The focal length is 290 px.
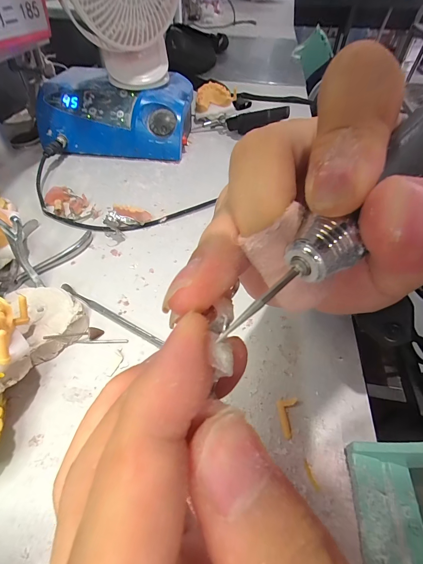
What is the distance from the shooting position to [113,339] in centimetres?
24.4

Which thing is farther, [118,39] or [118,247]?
[118,39]

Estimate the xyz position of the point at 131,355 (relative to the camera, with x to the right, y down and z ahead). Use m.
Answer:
(-0.065, 0.060, 0.235)

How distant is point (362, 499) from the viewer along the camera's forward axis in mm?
166

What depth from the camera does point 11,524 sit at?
6.49 inches

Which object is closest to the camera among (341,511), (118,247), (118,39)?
(341,511)

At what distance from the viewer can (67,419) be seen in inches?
7.97

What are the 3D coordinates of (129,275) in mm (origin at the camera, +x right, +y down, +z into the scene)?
(-84, -6, 295)

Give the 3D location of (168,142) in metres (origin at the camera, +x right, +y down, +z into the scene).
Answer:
(-0.067, -0.216, 0.447)

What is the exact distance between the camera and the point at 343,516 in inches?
6.60

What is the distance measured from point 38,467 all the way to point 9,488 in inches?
0.67

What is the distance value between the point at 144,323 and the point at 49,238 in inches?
6.93

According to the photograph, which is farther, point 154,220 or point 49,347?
point 154,220

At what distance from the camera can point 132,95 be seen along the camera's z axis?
0.448 m

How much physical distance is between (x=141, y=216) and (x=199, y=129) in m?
0.301

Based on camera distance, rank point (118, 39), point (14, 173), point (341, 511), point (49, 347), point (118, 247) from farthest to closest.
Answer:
point (14, 173) > point (118, 39) > point (118, 247) > point (49, 347) > point (341, 511)

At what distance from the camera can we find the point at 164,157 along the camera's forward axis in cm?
45.7

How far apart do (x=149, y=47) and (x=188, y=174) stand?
197 millimetres

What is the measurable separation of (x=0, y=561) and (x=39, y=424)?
0.226 ft

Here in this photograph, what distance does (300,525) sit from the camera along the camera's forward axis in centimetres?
5.1

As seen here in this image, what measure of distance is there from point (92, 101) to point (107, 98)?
0.024 m

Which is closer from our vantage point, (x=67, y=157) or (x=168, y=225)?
(x=168, y=225)

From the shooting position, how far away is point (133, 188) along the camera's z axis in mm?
408
